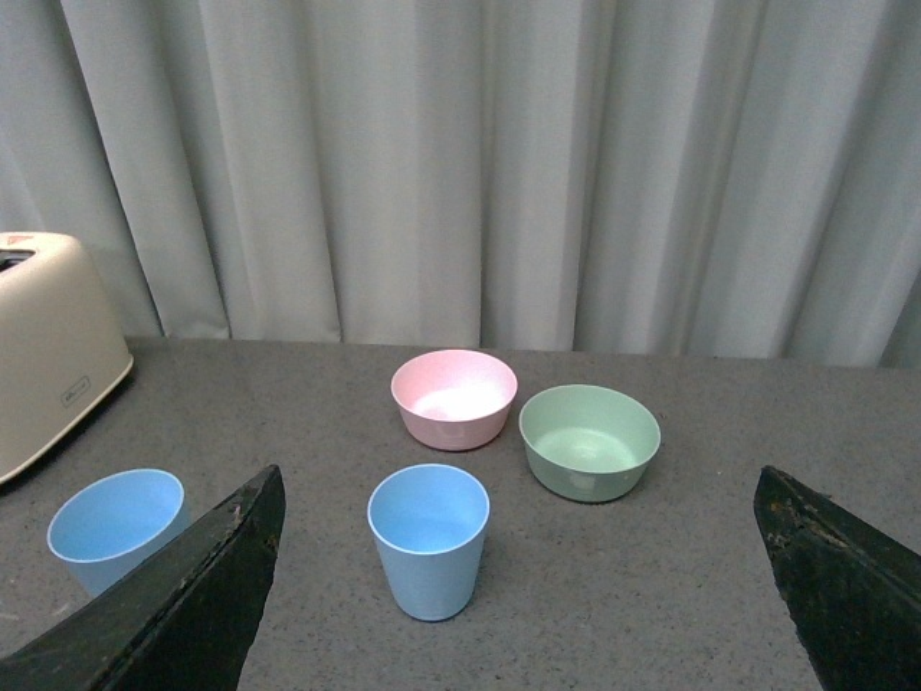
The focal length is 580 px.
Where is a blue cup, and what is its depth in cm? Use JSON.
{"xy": [429, 510], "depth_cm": 41.2}
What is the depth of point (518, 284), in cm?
67.2
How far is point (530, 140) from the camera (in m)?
0.58
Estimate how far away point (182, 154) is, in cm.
60.6
